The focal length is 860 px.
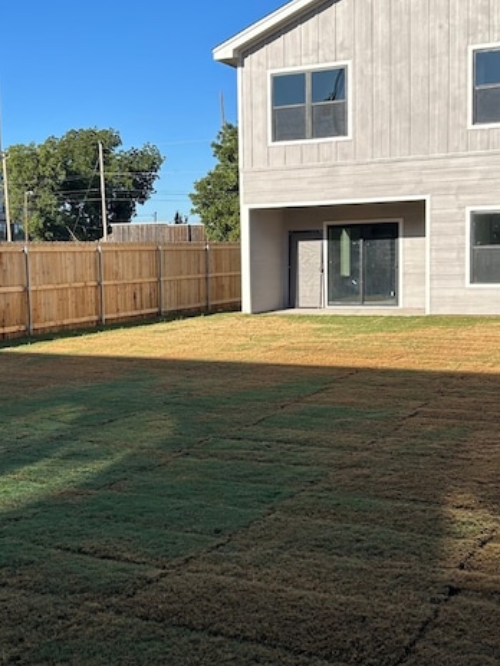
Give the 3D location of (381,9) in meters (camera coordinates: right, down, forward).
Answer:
(2.71, -6.70, 17.91)

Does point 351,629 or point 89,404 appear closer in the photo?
point 351,629

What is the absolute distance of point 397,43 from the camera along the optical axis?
58.6ft

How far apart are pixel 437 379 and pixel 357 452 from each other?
3669 millimetres

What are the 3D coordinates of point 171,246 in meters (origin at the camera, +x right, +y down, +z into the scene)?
(-1.84, -2.04, 20.23)

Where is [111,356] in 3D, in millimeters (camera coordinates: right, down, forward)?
(-2081, 354, 12881)

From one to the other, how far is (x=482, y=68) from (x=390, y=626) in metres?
15.8

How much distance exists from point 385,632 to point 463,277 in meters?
15.0

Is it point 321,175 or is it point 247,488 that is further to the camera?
point 321,175

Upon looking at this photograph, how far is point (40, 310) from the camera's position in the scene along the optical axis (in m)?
16.4

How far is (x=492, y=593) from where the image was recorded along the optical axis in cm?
373

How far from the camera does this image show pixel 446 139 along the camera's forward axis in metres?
17.6

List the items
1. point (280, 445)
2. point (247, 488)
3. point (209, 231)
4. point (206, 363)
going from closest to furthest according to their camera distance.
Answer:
point (247, 488), point (280, 445), point (206, 363), point (209, 231)

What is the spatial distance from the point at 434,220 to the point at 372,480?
515 inches

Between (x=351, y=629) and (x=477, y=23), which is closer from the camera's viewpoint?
(x=351, y=629)

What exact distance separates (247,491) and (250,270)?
14.7 meters

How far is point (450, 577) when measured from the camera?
3902mm

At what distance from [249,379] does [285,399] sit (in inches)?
61.2

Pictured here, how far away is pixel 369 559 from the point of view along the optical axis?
13.6ft

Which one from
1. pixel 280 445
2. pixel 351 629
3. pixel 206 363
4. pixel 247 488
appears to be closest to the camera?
pixel 351 629

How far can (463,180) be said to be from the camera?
17523 millimetres

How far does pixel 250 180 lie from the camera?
19525mm

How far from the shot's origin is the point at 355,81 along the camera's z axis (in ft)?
60.0
